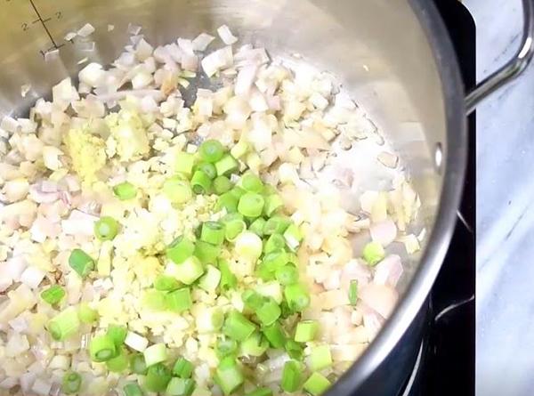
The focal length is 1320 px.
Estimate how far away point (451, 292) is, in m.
0.452
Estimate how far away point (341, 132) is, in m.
0.508
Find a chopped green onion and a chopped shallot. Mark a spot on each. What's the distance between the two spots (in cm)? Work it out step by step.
Chopped green onion: at (64, 324), depth: about 46.5 cm
Chopped shallot: at (379, 298), depth: about 45.9 cm
Offset across the image: about 11.1 cm
Depth offset = 46.5 - 45.9 = 0.6 cm
Total distance = sqrt(offset across the image^2 + depth offset^2) = sqrt(11.1^2 + 0.6^2) = 11.1 cm
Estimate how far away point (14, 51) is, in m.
0.517
